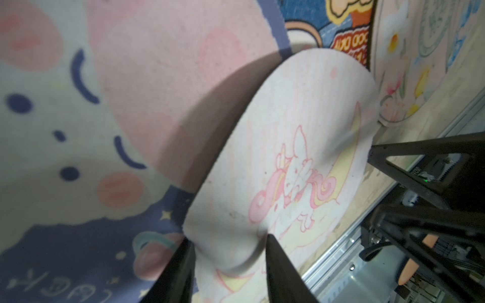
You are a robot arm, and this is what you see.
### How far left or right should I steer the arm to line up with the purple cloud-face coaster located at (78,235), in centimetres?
6.4 centimetres left, more or less.

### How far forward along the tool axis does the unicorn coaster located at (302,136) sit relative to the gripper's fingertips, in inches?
Estimated 0.9 inches.

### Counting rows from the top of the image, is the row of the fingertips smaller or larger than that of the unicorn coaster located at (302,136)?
The row number is larger for the fingertips.

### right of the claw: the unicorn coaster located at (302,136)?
Yes.

